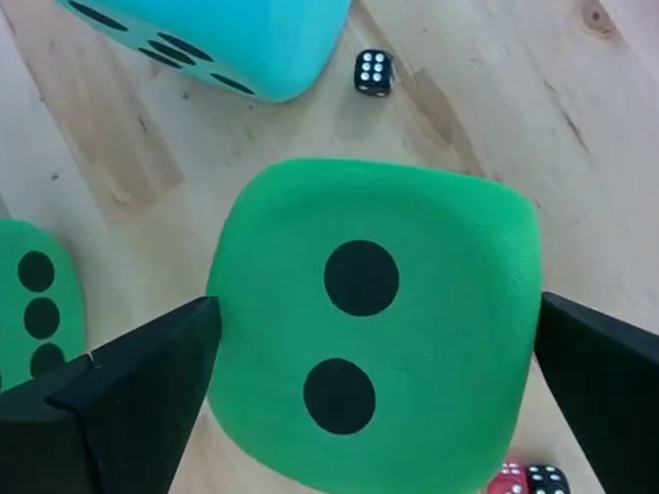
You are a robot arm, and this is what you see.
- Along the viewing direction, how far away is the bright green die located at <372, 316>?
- 10.1 cm
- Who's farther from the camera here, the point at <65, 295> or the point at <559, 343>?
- the point at <65, 295>
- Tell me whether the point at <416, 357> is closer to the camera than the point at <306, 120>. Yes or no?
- yes
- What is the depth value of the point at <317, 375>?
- 10.5 cm
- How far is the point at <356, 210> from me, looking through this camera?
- 10.1 cm
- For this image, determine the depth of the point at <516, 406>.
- 10.0 cm
